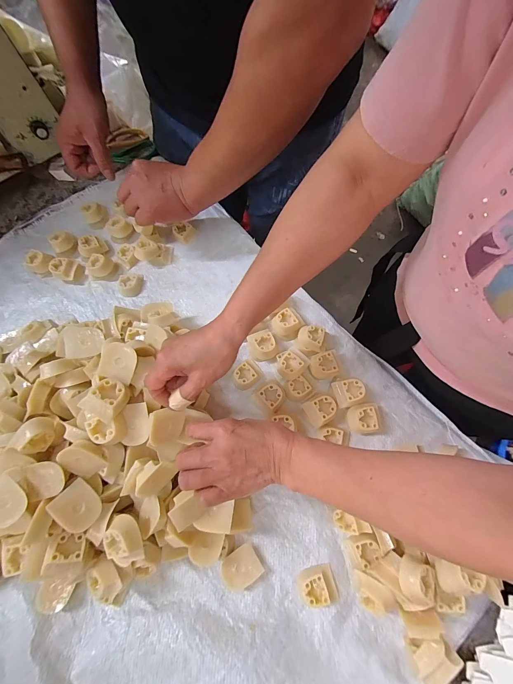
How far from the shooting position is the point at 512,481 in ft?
0.625

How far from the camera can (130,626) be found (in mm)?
349

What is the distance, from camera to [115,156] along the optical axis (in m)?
0.591

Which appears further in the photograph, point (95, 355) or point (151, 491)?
point (95, 355)

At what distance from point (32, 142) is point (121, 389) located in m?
0.525

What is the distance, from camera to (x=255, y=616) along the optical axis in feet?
1.148

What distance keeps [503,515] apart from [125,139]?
2.687 feet

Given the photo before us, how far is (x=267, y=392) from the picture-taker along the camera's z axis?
41.5 cm

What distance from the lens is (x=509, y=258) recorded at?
18.7 centimetres

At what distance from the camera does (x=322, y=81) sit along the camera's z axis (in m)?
0.256

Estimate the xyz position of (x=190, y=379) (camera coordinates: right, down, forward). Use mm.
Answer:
(-66, 37, 291)

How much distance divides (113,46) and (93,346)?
127.9cm

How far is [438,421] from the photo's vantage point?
0.421 m

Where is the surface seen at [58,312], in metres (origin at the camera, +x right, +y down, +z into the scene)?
(-0.344, -0.051, 0.502)

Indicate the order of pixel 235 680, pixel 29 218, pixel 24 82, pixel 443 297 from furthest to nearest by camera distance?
1. pixel 29 218
2. pixel 24 82
3. pixel 235 680
4. pixel 443 297

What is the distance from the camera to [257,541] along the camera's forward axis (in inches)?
14.86

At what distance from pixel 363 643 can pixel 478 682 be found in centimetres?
11.6

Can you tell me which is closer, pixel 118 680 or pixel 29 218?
pixel 118 680

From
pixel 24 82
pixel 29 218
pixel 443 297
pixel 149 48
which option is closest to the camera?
pixel 443 297

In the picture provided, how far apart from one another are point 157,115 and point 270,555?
72.9 cm

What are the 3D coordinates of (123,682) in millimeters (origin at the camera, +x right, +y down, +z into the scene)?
(-150, 383, 326)

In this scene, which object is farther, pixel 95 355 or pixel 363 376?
pixel 363 376

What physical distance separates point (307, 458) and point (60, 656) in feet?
1.249
